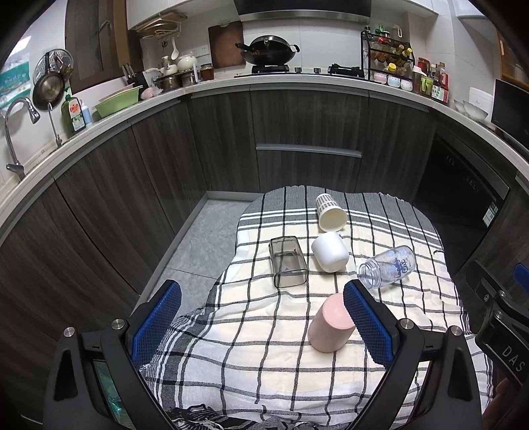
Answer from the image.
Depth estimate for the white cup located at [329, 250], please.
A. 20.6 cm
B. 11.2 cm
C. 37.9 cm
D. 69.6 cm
C. 37.9 cm
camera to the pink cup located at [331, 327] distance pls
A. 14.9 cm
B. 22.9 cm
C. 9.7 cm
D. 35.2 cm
B. 22.9 cm
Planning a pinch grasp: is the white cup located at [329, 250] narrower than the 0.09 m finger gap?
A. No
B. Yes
B. Yes
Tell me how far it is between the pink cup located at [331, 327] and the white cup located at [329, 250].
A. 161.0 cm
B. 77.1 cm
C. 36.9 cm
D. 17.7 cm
D. 17.7 cm
